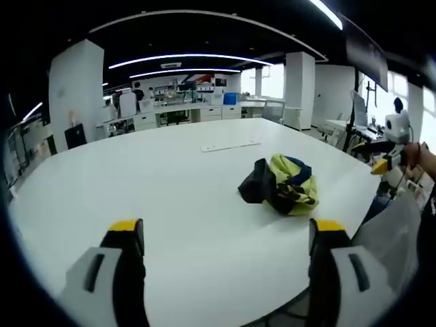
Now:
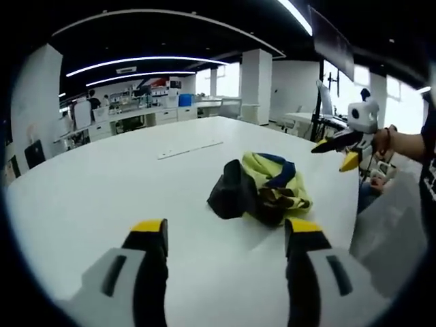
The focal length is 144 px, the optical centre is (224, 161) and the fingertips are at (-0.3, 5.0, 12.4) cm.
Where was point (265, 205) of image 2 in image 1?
[278, 195]
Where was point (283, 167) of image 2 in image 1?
[301, 169]
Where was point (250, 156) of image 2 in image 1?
[278, 157]
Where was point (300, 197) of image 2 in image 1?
[308, 195]
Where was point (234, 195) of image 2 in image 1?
[258, 186]
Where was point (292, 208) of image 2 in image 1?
[298, 201]
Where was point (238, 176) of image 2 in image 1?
[262, 171]
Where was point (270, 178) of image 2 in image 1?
[289, 177]
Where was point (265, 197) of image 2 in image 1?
[280, 190]
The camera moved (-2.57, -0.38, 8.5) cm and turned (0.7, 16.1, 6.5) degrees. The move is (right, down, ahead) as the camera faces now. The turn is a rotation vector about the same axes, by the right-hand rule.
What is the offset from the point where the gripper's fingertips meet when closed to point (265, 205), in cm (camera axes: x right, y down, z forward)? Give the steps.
In image 1: (278, 195)
Lens distortion: too large to triangulate
Depth ≈ 22.2 cm
Right of the camera ≈ 6.7 cm
Down from the camera ≈ 7.3 cm
From the fingertips = (right, down, depth) - fingertips = (6.7, 7.3, 22.2) - (-0.3, 5.0, 12.4) = (7.0, 2.3, 9.8) cm
Is that point where the fingertips would close? no
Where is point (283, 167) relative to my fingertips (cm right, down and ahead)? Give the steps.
In image 1: (301, 169)
Lens distortion: too large to triangulate
Depth ≈ 29.4 cm
Right of the camera ≈ 12.8 cm
Down from the camera ≈ 1.3 cm
From the fingertips = (right, down, depth) - fingertips = (12.8, 1.3, 29.4) - (-0.3, 5.0, 12.4) = (13.1, -3.7, 17.0) cm
Is that point where the fingertips would close? no
